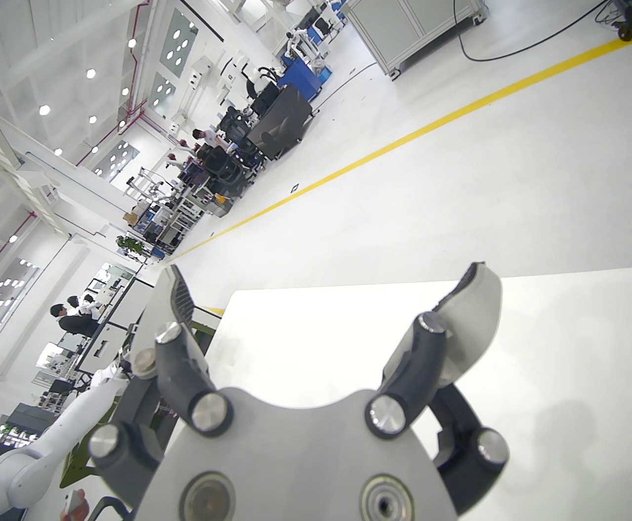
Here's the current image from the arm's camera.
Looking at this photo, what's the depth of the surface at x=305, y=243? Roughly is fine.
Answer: 2.0 metres
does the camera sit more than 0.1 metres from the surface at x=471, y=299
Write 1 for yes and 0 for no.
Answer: 0
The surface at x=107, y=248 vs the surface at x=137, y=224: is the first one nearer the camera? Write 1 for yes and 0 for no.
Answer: 0
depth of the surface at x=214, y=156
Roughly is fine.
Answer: 3.9 metres
